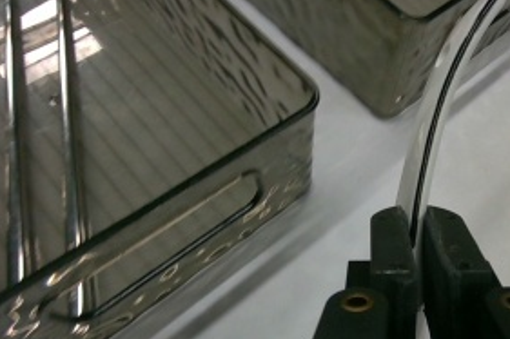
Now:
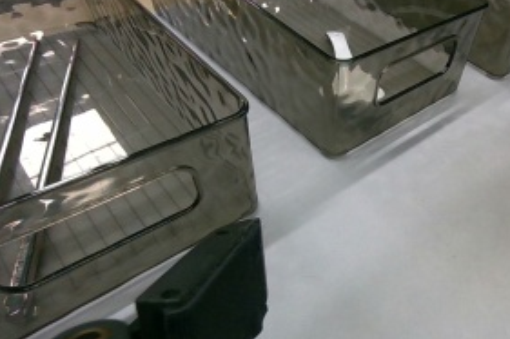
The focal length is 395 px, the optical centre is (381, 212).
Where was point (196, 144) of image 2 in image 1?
[264, 147]
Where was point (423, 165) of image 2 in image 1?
[484, 126]
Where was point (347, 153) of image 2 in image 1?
[400, 113]
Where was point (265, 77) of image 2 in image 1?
[304, 18]
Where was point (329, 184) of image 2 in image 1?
[384, 152]
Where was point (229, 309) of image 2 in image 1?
on the gripper
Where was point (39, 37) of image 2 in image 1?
out of view
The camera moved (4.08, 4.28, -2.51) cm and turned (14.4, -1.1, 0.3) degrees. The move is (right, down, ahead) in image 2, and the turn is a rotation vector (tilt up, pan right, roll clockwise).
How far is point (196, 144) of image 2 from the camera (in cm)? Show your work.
Match in image 1: (264, 147)
Lens distortion: small
Corrected for the turn = (264, 147) rotated by (-14.4, 1.1, -0.3) degrees = (273, 248)
Disparity in y = 248 - 144 = 104 px
Pixels from centre = 248 - 212 = 36 px
Depth = (focal length * move down - pixels from centre * move ahead) / disparity = (395 * 4.28 - 36 * (-2.51)) / 104 = (1690.6 - (-90.36)) / 104 = 1780.96 / 104 = 17.1 cm
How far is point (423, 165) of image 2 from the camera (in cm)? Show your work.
Match in image 1: (484, 126)
Lens distortion: small
Corrected for the turn = (484, 126) rotated by (-14.4, 1.1, -0.3) degrees = (490, 226)
Disparity in x = 490 - 423 = 67 px
Pixels from centre = 490 - 381 = 109 px
Depth = (focal length * move right - pixels from centre * move ahead) / disparity = (395 * 4.08 - 109 * (-2.51)) / 67 = (1611.6 - (-273.59)) / 67 = 1885.19 / 67 = 28.1 cm
